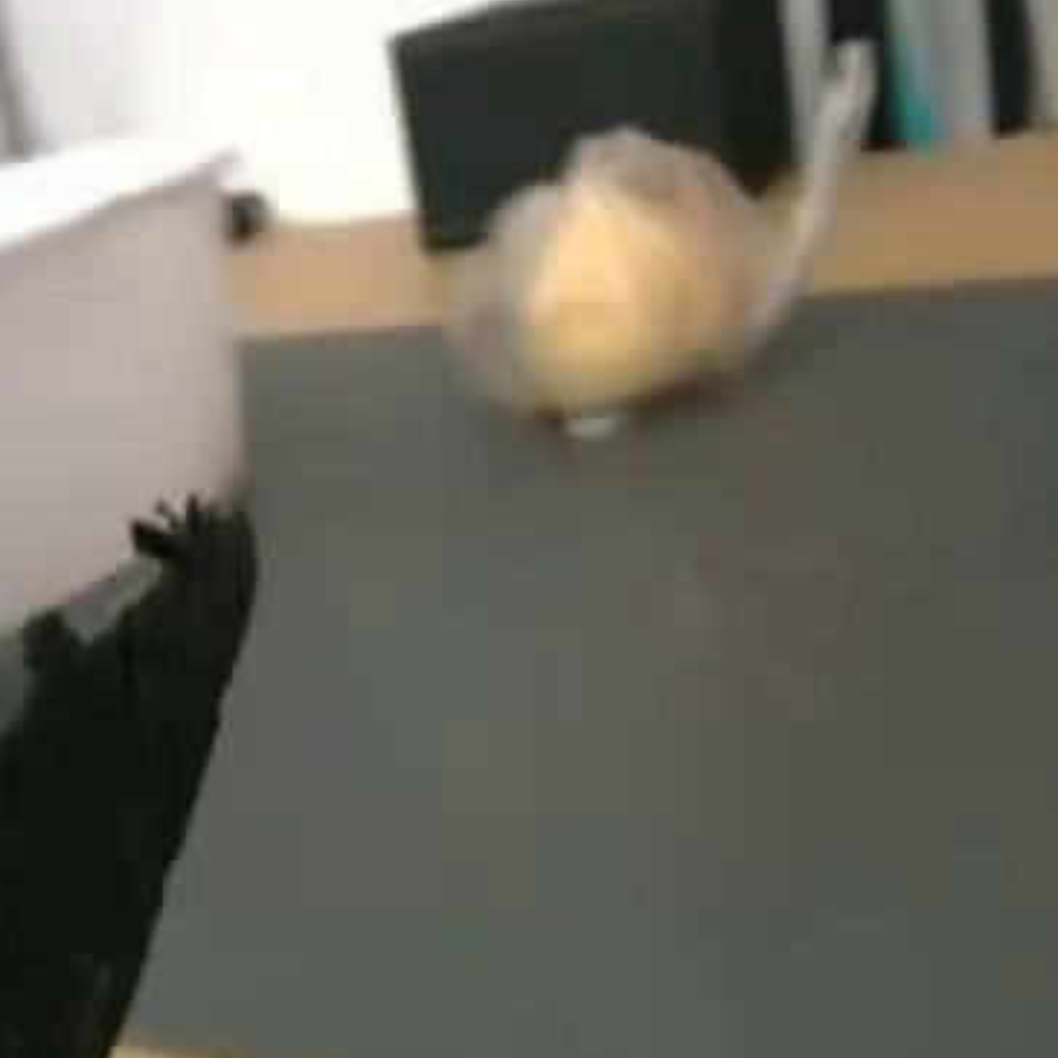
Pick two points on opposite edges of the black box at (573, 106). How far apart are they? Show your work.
True size ≈ 21.8 cm
Endpoints: (408, 139), (785, 65)
Apparent size = √((785 - 408)² + (139 - 65)²) = 384 px
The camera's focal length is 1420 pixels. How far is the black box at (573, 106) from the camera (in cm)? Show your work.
Depth = focal length × true size / apparent size = 1420 × 21.8 / 384 = 80.6 cm
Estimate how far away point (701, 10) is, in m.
0.742
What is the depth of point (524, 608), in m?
0.411
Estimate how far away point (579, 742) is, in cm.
34.4
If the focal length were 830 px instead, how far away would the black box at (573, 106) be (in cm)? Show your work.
Depth = focal length × true size / apparent size = 830 × 21.8 / 384 = 47.1 cm
